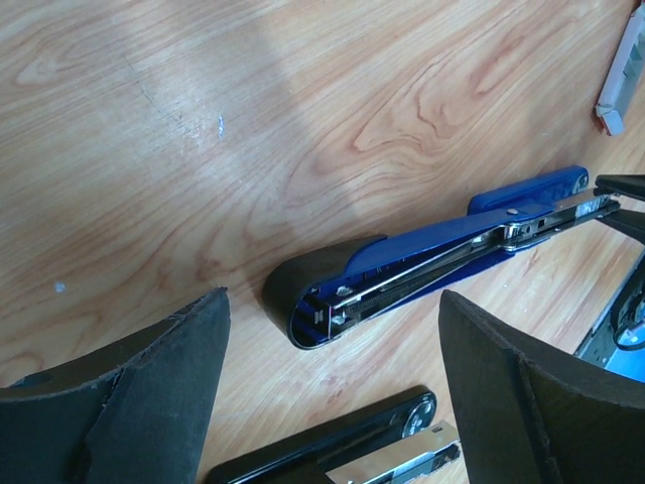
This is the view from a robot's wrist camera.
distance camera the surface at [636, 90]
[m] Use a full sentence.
The surface at [636, 90] lies at roughly 0.358 m from the camera.
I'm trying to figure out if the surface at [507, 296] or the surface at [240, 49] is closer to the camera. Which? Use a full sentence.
Between the surface at [507, 296] and the surface at [240, 49], the lens is nearest to the surface at [240, 49].
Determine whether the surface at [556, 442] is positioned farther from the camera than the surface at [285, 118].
No.
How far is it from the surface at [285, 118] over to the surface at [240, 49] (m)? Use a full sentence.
The straight-line distance between the surface at [285, 118] and the surface at [240, 49] is 0.026 m.
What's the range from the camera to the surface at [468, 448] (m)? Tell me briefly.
The surface at [468, 448] is at a depth of 0.113 m.
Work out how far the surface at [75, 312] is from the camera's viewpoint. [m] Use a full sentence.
The surface at [75, 312] has a depth from the camera of 0.124 m.
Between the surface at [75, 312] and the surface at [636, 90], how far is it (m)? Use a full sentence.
The vector from the surface at [636, 90] to the surface at [75, 312] has a length of 0.436 m.
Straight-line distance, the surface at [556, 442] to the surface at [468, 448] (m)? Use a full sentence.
The Euclidean distance from the surface at [556, 442] to the surface at [468, 448] measures 0.049 m.
